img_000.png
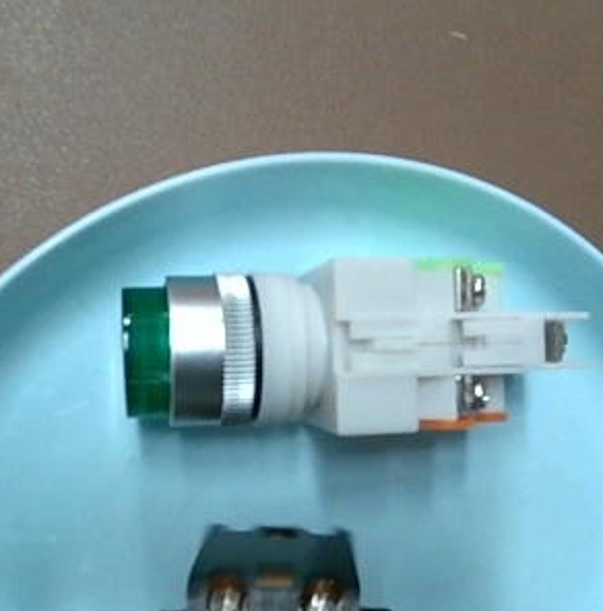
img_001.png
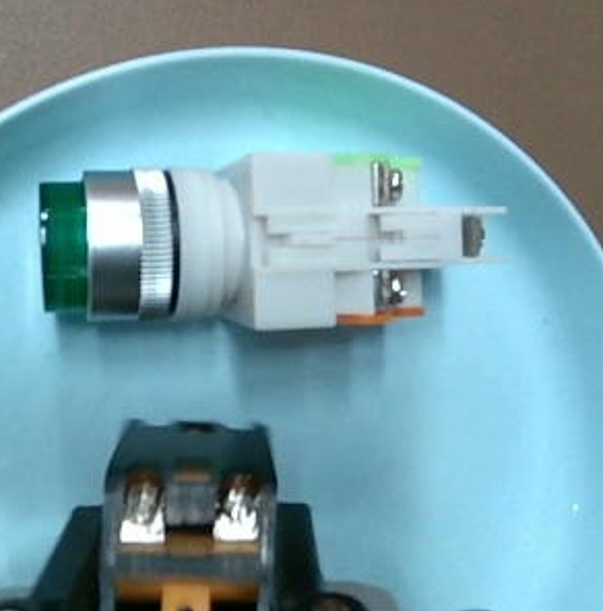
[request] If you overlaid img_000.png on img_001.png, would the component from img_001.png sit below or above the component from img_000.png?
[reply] above
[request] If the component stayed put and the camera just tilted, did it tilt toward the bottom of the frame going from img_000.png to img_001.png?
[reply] yes
